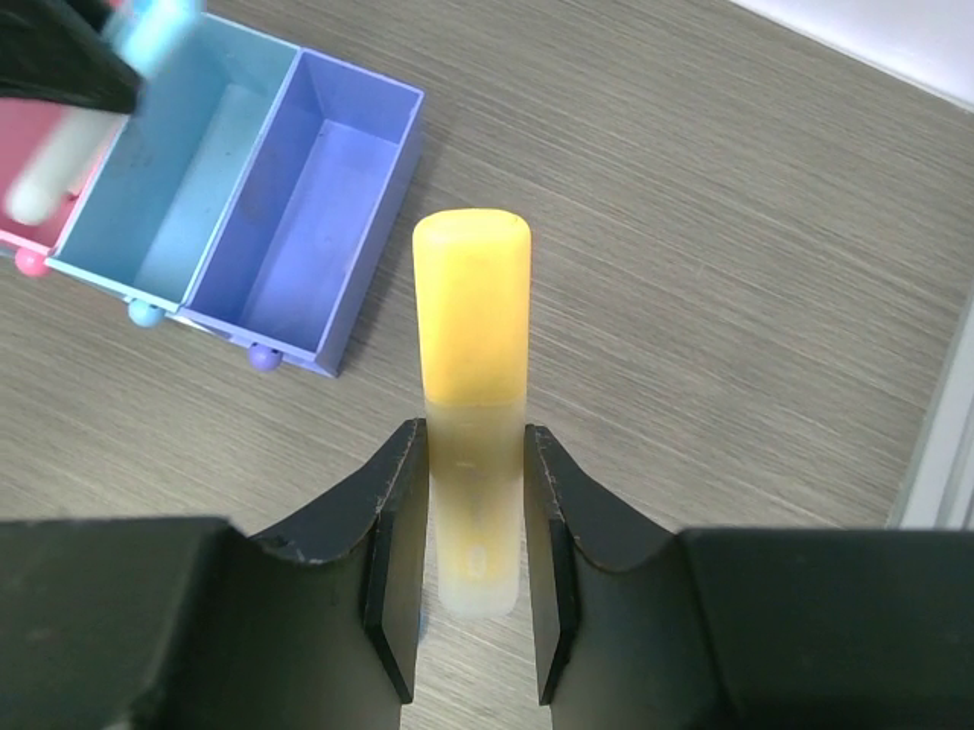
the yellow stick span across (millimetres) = 21
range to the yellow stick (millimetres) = 120
